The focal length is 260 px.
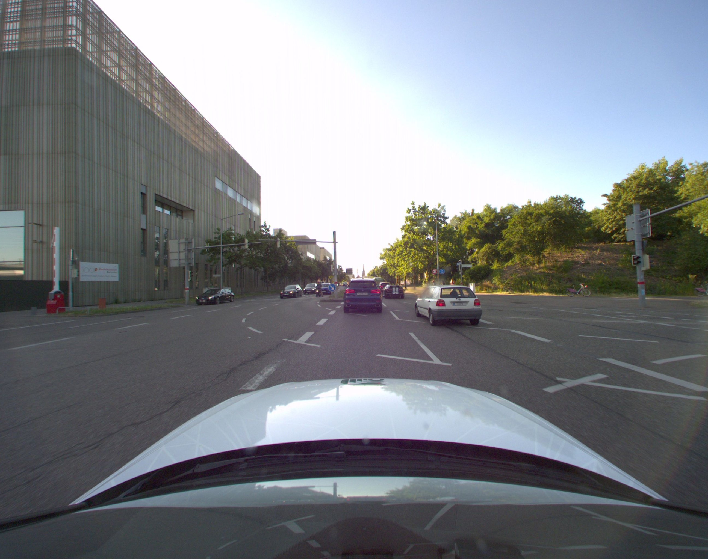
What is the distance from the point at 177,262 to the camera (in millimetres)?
25160

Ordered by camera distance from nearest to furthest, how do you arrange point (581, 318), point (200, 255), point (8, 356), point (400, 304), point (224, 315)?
1. point (8, 356)
2. point (581, 318)
3. point (224, 315)
4. point (400, 304)
5. point (200, 255)

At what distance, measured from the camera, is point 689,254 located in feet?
78.7

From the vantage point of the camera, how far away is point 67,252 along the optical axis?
21.8 metres

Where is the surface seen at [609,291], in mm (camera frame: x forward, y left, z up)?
(23695, -22438, -1218)

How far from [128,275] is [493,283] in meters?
42.0

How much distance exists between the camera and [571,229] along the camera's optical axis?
1174 inches

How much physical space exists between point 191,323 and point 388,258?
1823 inches

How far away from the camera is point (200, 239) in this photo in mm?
38849

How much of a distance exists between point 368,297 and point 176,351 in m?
7.74

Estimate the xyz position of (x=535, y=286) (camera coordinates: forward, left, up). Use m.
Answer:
(28.70, -19.11, -0.89)

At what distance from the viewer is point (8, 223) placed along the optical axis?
24.8 meters

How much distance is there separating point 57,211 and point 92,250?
366cm

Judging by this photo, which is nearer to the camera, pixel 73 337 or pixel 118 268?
pixel 73 337

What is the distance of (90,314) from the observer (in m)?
16.2

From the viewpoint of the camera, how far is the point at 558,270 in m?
29.6

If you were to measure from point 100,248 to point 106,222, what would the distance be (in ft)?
8.31

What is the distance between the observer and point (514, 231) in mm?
33409

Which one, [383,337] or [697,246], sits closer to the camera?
[383,337]

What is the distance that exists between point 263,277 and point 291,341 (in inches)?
1999

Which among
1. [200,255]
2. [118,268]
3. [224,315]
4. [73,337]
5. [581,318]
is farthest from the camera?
[200,255]

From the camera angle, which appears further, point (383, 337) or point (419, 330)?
point (419, 330)

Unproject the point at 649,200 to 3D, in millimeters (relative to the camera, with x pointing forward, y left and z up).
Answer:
(30017, -32939, 8658)
